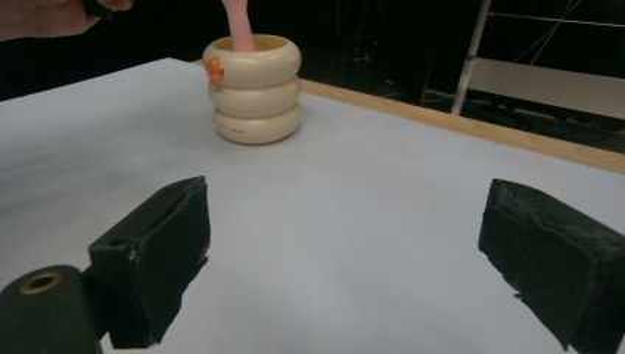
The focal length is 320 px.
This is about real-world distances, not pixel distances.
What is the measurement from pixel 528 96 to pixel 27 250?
5.789ft

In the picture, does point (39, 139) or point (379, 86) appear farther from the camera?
point (379, 86)

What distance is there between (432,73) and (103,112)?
63.10 inches

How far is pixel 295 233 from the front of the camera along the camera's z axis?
0.814 feet

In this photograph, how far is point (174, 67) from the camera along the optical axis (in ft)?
1.931

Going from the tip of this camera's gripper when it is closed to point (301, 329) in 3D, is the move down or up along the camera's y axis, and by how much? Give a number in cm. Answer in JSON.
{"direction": "down", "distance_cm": 8.2}

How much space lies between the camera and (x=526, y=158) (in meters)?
0.340

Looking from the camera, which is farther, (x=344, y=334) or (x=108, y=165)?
(x=108, y=165)

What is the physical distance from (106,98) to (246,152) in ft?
0.903

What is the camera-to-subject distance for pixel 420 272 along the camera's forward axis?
8.62 inches

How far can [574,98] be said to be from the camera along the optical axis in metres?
1.364

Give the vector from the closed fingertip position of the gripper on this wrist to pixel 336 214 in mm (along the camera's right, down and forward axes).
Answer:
(12, 25, 154)

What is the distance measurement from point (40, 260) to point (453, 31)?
1.741m

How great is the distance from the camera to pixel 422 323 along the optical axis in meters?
0.189

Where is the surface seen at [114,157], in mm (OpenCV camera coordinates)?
(-208, -21, 336)

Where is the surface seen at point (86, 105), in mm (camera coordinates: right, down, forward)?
(-314, -99, 443)

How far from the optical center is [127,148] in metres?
0.350

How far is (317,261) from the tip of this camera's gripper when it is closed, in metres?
0.126

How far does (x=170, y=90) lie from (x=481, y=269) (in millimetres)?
471

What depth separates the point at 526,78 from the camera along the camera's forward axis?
142.0 cm

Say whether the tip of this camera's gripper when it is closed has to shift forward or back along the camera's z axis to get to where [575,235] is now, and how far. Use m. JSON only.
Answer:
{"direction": "back", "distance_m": 0.052}

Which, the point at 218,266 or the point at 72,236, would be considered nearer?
the point at 218,266

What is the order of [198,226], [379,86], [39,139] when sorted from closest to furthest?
[198,226] < [39,139] < [379,86]

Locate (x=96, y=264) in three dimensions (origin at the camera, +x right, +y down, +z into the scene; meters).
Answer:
(-0.041, 0.017, 0.061)

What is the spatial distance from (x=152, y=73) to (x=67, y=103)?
0.149 meters

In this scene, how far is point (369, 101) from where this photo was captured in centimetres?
51.0

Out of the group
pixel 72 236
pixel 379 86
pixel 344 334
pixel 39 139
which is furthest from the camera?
pixel 379 86
